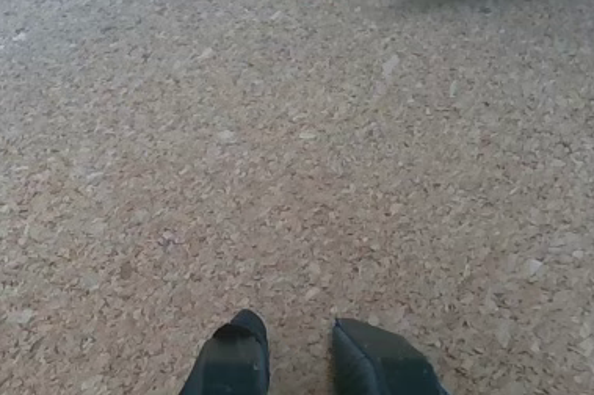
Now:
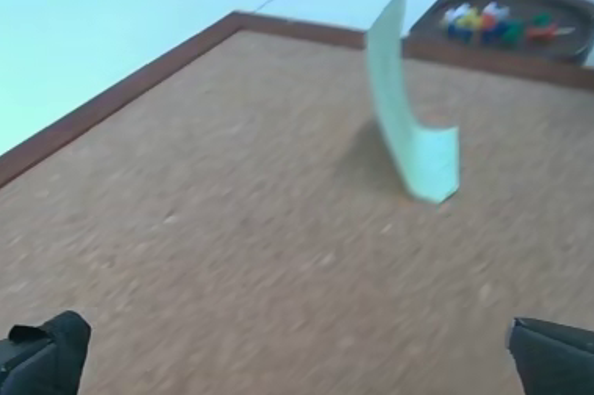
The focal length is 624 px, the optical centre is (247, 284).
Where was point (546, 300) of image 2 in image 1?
[462, 66]
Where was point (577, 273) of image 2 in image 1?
[499, 36]
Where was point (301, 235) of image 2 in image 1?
[174, 34]
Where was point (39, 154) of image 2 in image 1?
out of view
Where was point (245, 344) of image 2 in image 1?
[103, 153]
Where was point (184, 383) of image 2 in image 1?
[27, 203]
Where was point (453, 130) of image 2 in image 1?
out of view
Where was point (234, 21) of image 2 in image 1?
out of view
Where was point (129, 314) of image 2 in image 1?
out of view
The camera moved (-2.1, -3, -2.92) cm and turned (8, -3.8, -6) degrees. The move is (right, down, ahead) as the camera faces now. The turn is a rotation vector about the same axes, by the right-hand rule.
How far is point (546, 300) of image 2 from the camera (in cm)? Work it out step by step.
In image 1: (462, 66)
Lens distortion: small
With the camera's turn undone = (462, 66) rotated by (-8, 3.8, 6) degrees = (518, 181)
Disparity in y = 181 - 300 = -119 px
Pixels from centre = 181 - 284 = -103 px
Depth = (focal length × move down - pixels from centre × move ahead) / disparity = (624 × (-3) - (-103) × (-2.92)) / (-119) = (-1872 - 300.76) / (-119) = -2172.76 / (-119) = 18.3 cm
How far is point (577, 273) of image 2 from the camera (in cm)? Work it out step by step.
In image 1: (499, 36)
Lens distortion: small
With the camera's turn undone = (499, 36) rotated by (-8, 3.8, 6) degrees = (557, 155)
Disparity in y = 155 - 273 = -118 px
Pixels from centre = 155 - 284 = -129 px
Depth = (focal length × move down - pixels from centre × move ahead) / disparity = (624 × (-3) - (-129) × (-2.92)) / (-118) = (-1872 - 376.68) / (-118) = -2248.68 / (-118) = 19.1 cm
